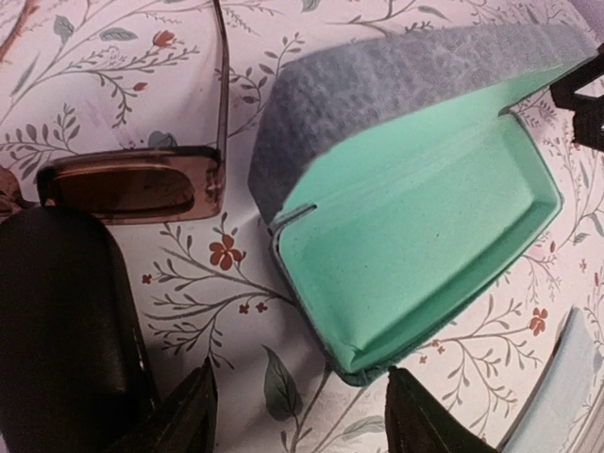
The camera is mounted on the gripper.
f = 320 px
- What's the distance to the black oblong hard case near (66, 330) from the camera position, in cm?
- 7.3 centimeters
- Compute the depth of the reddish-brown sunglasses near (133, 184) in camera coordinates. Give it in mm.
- 87 millimeters
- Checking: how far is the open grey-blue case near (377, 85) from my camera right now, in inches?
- 1.8 inches
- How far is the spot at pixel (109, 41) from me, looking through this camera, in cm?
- 12.7 centimeters
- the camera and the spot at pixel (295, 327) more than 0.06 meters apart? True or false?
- True
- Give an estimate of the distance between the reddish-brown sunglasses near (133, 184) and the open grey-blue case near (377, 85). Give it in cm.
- 7.4 centimeters
